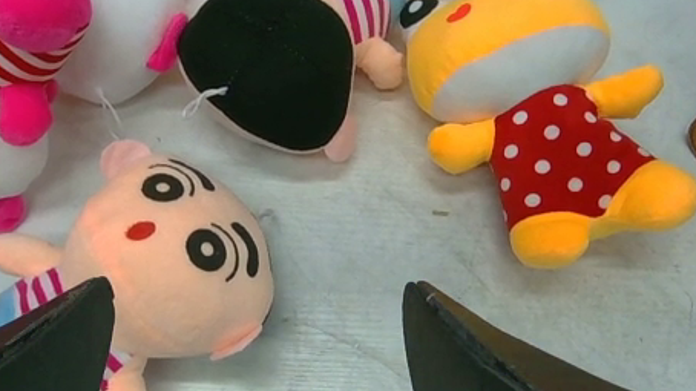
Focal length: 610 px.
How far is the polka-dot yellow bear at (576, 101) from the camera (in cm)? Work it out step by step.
Physical size ≈ 13.4 cm
Edges: (430, 151), (660, 73)
Size in pixels = √((660 − 430)² + (151 − 73)²) = 243 px
Depth = focal length × physical size ÷ size in pixels = 610 × 13.4 ÷ 243 = 33.6 cm
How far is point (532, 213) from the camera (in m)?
0.340
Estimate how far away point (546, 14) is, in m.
0.341
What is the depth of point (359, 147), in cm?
41.5
